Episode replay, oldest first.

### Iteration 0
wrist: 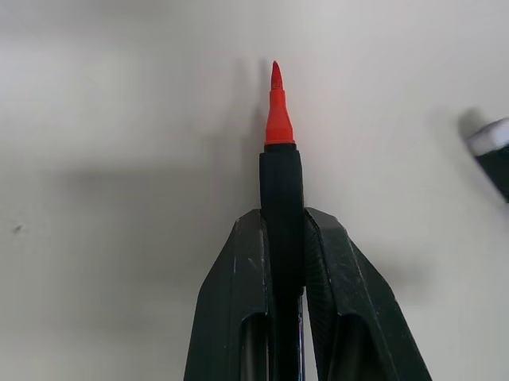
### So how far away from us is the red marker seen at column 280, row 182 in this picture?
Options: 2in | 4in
4in


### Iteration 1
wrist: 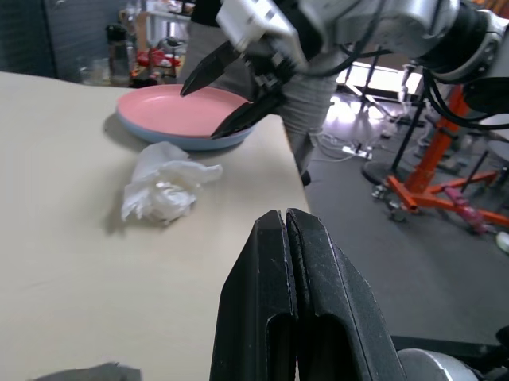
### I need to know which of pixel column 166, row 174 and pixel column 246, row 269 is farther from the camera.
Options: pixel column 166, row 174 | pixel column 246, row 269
pixel column 166, row 174


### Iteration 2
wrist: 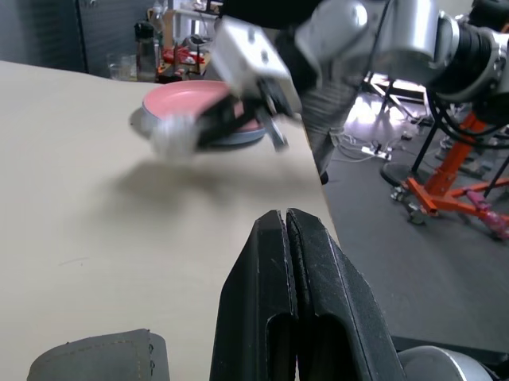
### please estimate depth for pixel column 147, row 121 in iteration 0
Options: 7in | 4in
4in

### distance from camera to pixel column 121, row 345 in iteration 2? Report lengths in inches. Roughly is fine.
5in

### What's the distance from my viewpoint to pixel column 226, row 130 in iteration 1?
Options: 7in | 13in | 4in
13in

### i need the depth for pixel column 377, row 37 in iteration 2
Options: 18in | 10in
10in

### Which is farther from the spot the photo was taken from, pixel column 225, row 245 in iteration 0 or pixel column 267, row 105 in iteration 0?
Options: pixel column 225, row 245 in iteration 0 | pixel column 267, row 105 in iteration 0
pixel column 267, row 105 in iteration 0

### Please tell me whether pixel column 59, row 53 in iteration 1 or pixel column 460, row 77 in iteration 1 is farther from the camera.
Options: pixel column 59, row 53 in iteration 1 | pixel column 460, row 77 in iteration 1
pixel column 59, row 53 in iteration 1

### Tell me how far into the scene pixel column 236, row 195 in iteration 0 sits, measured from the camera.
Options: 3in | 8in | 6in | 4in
4in

